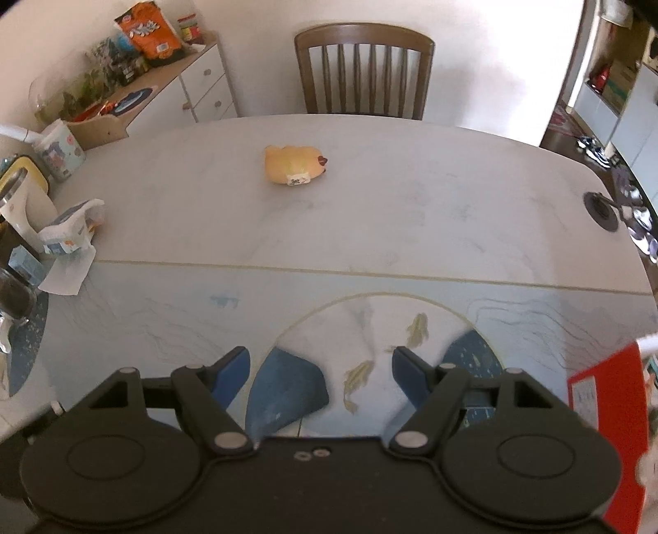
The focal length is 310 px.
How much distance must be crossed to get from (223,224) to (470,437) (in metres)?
0.330

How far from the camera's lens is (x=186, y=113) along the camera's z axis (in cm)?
68.6

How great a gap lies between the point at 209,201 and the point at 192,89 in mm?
618

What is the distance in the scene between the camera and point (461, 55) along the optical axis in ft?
2.318

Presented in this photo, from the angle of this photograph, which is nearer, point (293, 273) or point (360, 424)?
point (360, 424)

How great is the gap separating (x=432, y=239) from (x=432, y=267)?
36mm

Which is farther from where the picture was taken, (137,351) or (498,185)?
(498,185)

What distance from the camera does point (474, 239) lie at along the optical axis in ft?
1.004

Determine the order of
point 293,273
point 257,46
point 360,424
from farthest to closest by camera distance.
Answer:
point 257,46
point 293,273
point 360,424

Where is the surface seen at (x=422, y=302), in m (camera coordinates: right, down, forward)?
(0.079, 0.014, 0.263)

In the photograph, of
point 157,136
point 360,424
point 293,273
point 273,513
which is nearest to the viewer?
point 273,513

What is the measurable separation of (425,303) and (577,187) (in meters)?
0.399

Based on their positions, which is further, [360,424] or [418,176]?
[418,176]

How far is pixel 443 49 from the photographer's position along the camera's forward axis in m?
0.704

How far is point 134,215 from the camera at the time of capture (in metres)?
0.352

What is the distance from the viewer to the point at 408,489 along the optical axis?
0.044 m

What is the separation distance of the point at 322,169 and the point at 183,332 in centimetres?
23.9

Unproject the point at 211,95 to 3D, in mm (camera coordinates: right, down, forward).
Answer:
(-392, -614, 792)

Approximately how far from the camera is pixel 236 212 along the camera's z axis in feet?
1.098

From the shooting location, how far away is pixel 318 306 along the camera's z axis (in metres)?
0.269

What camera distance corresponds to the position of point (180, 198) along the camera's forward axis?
1.174 ft

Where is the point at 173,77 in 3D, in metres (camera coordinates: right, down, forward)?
(-0.415, -0.543, 0.579)
